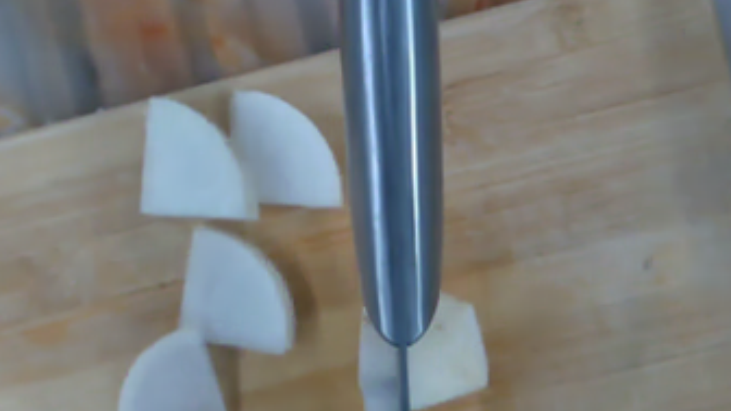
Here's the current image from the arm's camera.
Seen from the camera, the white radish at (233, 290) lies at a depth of 31.3 centimeters.
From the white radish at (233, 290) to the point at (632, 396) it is 13.1 centimeters.
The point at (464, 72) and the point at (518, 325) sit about 8.2 centimeters from each other.
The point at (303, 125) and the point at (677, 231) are 12.2 centimeters apart.
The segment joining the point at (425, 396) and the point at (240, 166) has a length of 9.0 centimeters.
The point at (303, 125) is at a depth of 30.7 centimeters.
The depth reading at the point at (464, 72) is 30.5 centimeters.
